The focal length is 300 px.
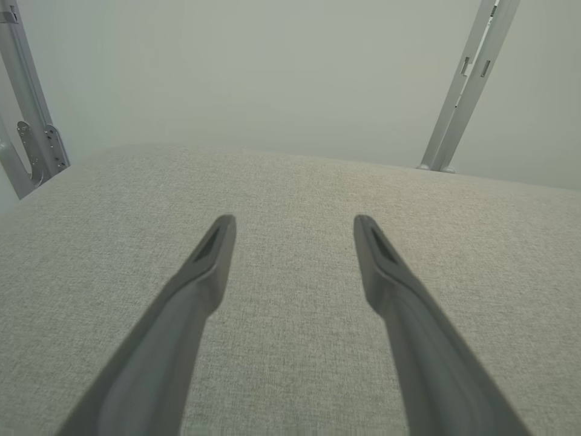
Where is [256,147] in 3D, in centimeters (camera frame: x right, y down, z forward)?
(-8.8, -18.2, 75.3)

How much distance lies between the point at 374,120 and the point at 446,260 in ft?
1.696

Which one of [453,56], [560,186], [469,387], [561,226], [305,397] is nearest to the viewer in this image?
[469,387]

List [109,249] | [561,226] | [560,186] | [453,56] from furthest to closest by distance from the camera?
[560,186]
[453,56]
[561,226]
[109,249]

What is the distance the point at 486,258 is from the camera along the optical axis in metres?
0.277

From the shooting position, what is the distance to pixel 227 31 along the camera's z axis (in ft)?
1.962

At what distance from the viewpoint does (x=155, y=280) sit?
224 mm

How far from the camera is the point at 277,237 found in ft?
0.897

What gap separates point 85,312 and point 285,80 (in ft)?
1.989

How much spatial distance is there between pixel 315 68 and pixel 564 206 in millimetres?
509

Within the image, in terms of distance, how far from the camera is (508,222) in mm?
334

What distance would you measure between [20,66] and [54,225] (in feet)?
2.120

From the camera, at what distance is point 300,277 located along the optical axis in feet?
0.783

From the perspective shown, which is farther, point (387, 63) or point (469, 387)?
point (387, 63)

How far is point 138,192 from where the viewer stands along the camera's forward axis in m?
0.319

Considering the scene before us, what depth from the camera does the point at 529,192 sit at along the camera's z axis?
420 millimetres

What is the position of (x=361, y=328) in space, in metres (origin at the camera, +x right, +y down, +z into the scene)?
(0.050, 0.077, 0.209)

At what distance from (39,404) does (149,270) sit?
4.02 inches

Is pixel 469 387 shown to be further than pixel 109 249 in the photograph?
No

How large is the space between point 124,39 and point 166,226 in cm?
57.4

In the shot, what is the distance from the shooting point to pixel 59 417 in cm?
15.2

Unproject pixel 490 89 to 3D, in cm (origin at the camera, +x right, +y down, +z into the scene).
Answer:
(45.3, -29.1, 65.5)

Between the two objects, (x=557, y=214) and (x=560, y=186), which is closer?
(x=557, y=214)
